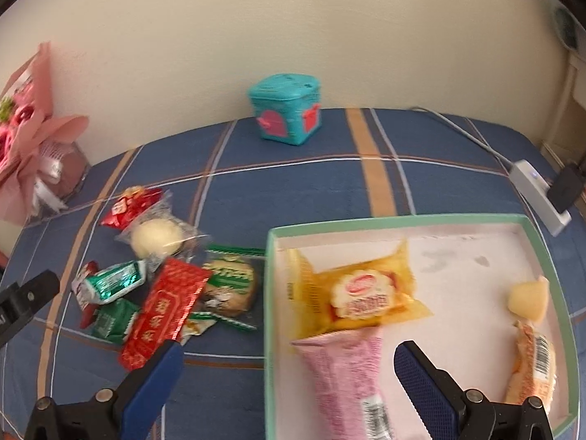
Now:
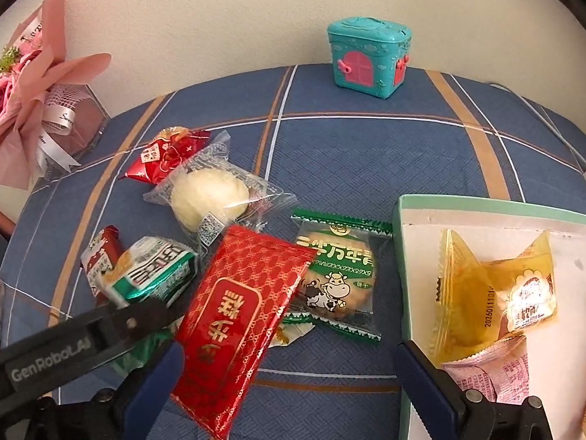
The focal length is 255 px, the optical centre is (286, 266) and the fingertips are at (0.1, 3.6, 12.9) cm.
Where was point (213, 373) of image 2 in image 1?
[150, 347]
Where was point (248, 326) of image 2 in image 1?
[170, 318]
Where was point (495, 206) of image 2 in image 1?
[359, 224]
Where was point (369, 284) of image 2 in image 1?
[247, 291]
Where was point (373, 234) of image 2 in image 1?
[255, 258]
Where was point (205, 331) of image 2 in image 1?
[148, 322]
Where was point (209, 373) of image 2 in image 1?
[148, 348]
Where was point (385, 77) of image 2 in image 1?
[294, 127]
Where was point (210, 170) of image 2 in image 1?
[155, 221]
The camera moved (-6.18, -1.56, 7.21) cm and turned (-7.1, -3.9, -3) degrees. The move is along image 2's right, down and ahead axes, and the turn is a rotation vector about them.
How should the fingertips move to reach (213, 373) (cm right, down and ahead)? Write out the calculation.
Same point in image 1: (150, 347)
Lens distortion: too large to triangulate
Estimated depth: about 11.4 cm
Right of the camera: about -3.6 cm
Down from the camera: about 5.3 cm
Offset = (right, down, depth) - fingertips = (-3.6, 5.3, 11.4) - (0.1, 3.6, 12.9) = (-3.7, 1.7, -1.5) cm
Between the fingers? maybe
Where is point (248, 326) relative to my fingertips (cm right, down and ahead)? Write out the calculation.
Same point in image 1: (170, 318)
Lens distortion: too large to triangulate
Estimated depth: about 11.8 cm
Right of the camera = (x - centre x) * depth / focal length = (248 - 286) * 11.8 / 255 = -1.8 cm
Down from the camera = (y - centre y) * depth / focal length = (326 - 266) * 11.8 / 255 = 2.8 cm
Offset = (right, down, depth) - fingertips = (-1.8, 2.8, 11.8) - (0.1, 3.6, 12.9) = (-1.9, -0.8, -1.1) cm
Between the fingers? maybe
